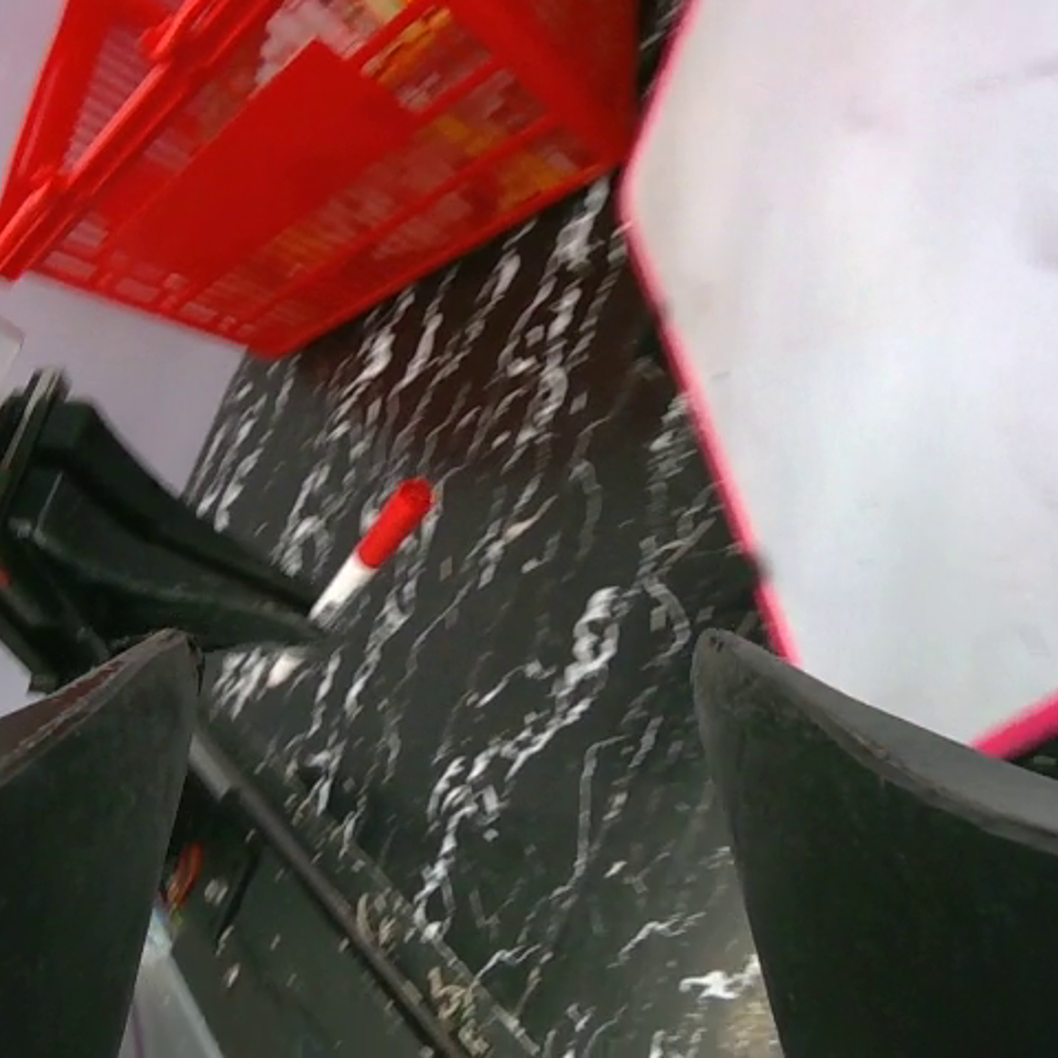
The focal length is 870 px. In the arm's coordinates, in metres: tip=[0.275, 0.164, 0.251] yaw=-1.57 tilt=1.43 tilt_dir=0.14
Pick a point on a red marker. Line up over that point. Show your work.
Red marker: at (411, 505)
Going straight down, the gripper lands at: (936, 825)
Error right in the picture ≈ -0.070 m
Error up in the picture ≈ 0.081 m
Picture right, in the arm's axes = (cos(yaw), sin(yaw)) = (cos(-1.57), sin(-1.57)) = (0.001, -1.000)
Picture up, in the arm's axes = (-sin(yaw), cos(yaw)) = (1.000, 0.001)
Move = error right × picture right + error up × picture up = -0.070 × (0.001, -1.000) + 0.081 × (1.000, 0.001) = (0.081, 0.070) m
Target = tip + move = (0.275, 0.164) + (0.081, 0.070) = (0.356, 0.234) m
Distance to move = √(0.081² + 0.070²) = 0.107 m
Lined up before moving (within 0.02 m)? 0.107 ≥ 0.02, so no
